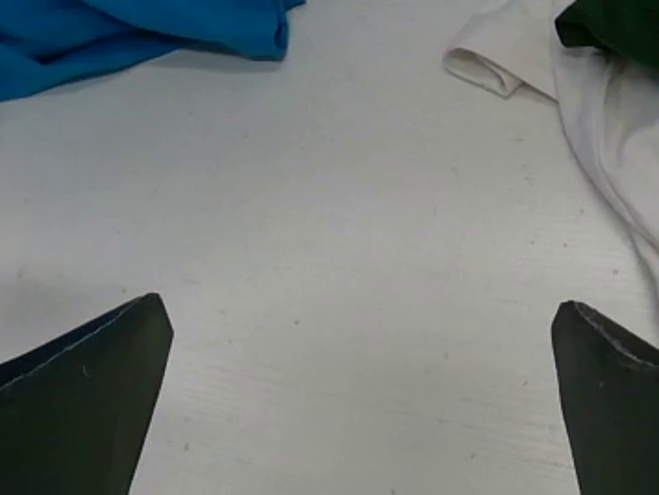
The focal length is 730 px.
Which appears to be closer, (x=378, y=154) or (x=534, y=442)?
(x=534, y=442)

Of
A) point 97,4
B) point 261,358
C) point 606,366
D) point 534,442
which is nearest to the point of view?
point 606,366

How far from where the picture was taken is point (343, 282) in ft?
1.087

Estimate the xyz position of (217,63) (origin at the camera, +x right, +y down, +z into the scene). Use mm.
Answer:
(-63, -104, 414)

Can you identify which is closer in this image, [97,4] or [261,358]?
[261,358]

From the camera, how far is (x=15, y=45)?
1.448 ft

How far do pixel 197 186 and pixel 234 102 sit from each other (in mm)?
52

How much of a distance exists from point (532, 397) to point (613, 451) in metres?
0.176

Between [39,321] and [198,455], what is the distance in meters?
0.120

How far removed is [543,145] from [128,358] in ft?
0.800

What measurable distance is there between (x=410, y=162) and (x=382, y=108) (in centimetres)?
3.6

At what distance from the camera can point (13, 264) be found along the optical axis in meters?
0.403

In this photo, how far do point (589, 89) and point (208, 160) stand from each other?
0.195 metres

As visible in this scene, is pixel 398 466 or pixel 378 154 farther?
pixel 378 154

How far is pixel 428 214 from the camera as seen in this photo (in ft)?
1.087

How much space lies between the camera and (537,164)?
32.3cm

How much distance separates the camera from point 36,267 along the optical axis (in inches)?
15.60

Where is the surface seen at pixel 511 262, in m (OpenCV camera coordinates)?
(0.079, 0.006, 0.309)

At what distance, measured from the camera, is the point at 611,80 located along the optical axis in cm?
30.9

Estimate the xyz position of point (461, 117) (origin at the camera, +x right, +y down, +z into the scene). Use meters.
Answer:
(0.064, -0.063, 0.347)

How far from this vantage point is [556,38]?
0.337 m

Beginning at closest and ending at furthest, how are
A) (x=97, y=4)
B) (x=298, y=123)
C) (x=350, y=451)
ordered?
1. (x=350, y=451)
2. (x=298, y=123)
3. (x=97, y=4)

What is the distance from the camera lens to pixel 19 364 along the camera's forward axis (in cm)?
11.1
